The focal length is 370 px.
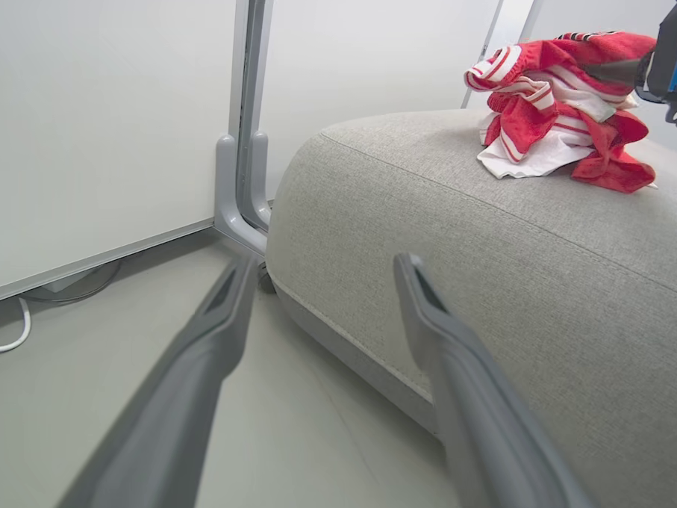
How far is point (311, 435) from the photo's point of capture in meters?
0.467

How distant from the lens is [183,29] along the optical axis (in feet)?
1.594

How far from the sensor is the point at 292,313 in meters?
0.541

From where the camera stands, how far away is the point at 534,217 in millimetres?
312

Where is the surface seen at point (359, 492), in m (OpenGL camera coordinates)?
(0.025, -0.274, -0.422)

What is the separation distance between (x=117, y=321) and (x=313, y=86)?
0.572 metres

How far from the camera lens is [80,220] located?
50.3 centimetres

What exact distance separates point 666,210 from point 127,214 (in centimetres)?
67.5

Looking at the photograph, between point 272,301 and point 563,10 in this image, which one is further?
point 563,10

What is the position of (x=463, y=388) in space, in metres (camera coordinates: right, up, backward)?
(0.022, -0.023, -0.063)

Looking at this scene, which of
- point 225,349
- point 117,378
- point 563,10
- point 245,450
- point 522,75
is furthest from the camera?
point 563,10

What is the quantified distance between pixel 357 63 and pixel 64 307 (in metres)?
0.747

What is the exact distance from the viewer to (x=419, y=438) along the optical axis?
19.28 inches

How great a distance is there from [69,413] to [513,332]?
500 millimetres

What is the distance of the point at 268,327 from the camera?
603mm

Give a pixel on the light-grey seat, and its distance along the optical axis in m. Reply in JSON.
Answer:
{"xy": [569, 278], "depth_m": 0.287}

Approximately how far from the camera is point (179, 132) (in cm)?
56.1

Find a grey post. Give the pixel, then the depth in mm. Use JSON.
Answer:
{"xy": [245, 130], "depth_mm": 670}

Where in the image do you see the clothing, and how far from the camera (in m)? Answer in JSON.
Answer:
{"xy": [555, 107], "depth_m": 0.344}

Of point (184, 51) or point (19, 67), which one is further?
point (184, 51)
